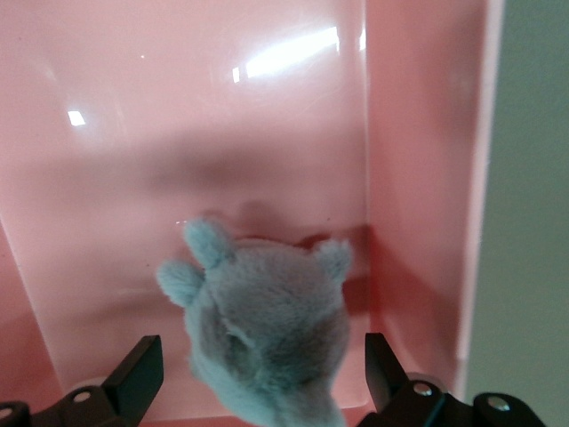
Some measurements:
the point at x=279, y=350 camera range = 14.5 centimetres.
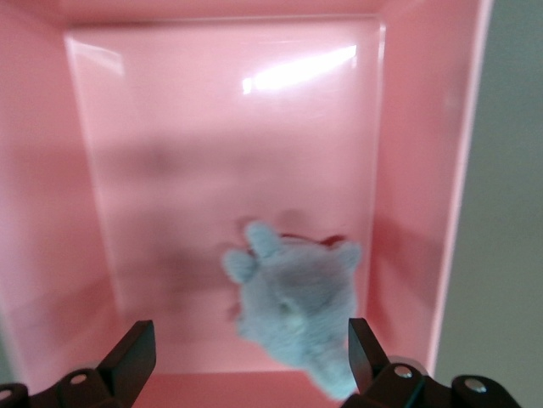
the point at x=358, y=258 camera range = 23.9 centimetres.
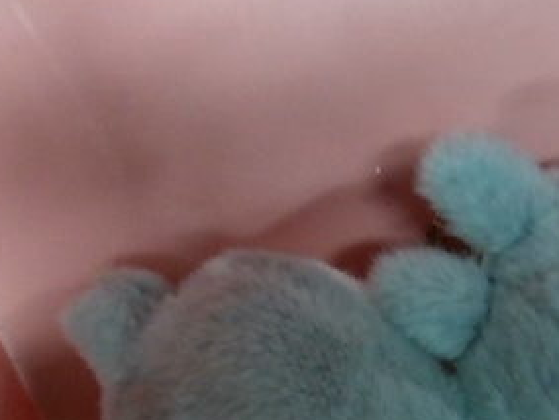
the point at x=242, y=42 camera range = 17.9 centimetres.
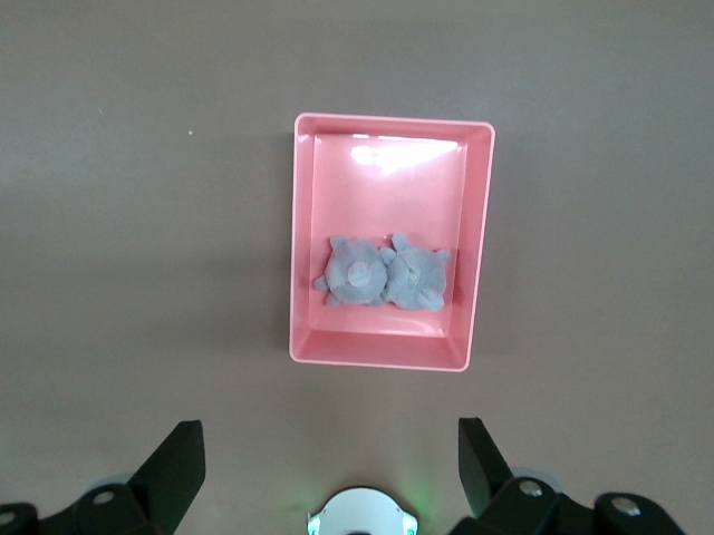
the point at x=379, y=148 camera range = 61.6 centimetres.
